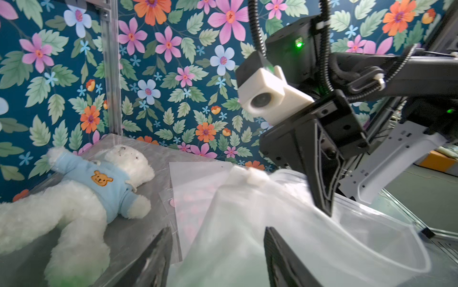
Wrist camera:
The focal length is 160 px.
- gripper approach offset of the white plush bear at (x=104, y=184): 20 centimeters
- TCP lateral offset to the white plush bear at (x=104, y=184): Left: 24 centimeters
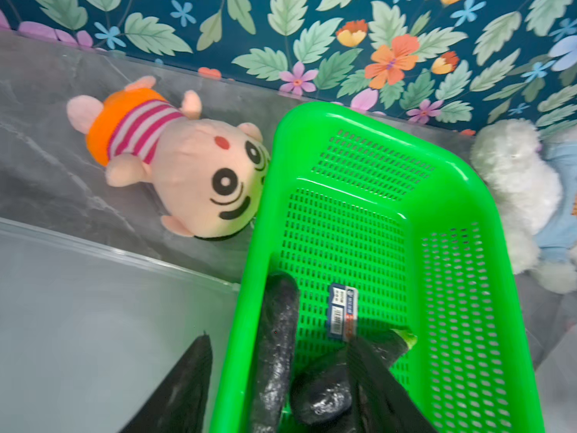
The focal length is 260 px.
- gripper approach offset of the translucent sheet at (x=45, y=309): 9 centimeters
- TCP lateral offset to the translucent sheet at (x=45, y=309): Left: 20 centimeters
